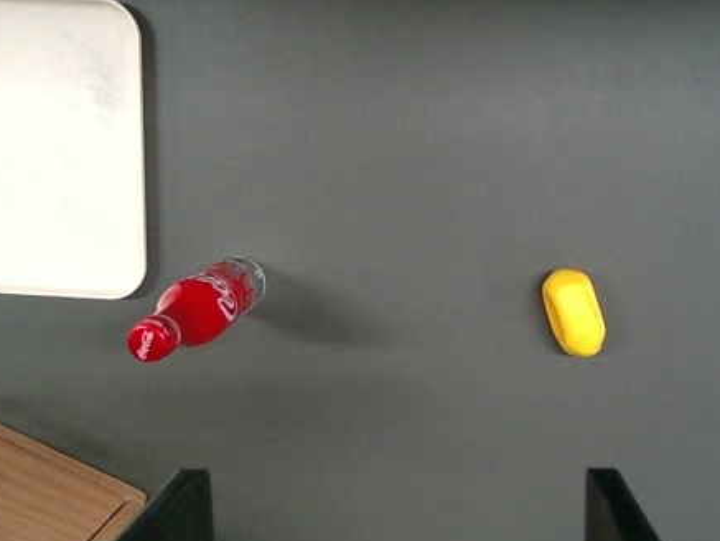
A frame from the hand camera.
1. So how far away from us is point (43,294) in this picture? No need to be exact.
Roughly 63 cm.
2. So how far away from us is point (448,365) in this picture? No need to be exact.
Roughly 60 cm.
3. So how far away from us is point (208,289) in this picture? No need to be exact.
Roughly 50 cm.
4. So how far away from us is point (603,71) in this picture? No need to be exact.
Roughly 54 cm.
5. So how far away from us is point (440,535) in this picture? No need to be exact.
Roughly 64 cm.
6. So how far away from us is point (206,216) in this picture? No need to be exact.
Roughly 60 cm.
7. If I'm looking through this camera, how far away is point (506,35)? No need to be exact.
Roughly 54 cm.
